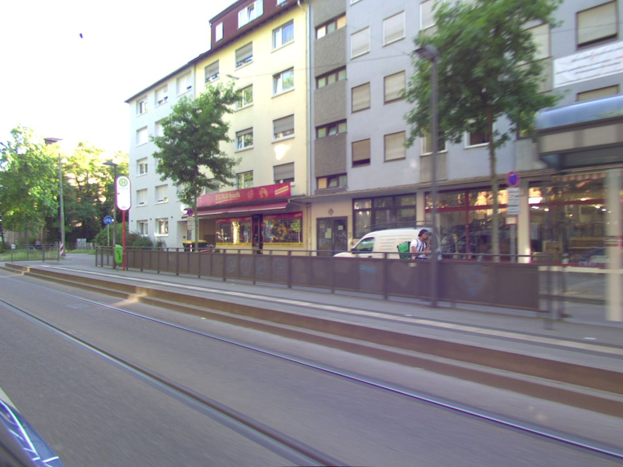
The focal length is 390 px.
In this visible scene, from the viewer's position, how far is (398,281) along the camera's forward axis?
7567 millimetres

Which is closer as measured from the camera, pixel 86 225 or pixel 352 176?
pixel 352 176

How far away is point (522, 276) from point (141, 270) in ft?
45.5

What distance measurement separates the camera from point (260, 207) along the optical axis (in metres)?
23.4

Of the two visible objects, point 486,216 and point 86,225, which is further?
point 86,225

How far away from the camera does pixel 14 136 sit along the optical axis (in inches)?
1666

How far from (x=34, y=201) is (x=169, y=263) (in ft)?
126

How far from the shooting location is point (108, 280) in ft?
39.7

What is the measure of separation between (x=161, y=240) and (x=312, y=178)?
59.4 ft

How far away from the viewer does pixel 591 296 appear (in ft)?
28.7

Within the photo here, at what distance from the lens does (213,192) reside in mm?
28959

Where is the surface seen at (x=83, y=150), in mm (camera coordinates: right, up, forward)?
(-34467, 12250, 60242)

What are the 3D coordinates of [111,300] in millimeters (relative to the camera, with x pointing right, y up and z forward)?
(-5000, -1641, 9979)

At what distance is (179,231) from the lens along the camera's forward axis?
107 feet

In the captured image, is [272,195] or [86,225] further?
[86,225]

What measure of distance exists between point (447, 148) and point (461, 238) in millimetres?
4066

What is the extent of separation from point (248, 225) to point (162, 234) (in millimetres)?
14078

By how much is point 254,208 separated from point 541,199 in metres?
15.5

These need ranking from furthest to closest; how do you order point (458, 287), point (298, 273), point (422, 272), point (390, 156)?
point (390, 156)
point (298, 273)
point (422, 272)
point (458, 287)

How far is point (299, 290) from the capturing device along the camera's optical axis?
30.5 ft

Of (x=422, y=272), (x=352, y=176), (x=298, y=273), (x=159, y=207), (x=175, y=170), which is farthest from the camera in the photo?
(x=159, y=207)

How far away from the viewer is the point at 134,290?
10.1 meters

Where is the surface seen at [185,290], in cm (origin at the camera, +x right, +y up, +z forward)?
(-288, -128, 904)
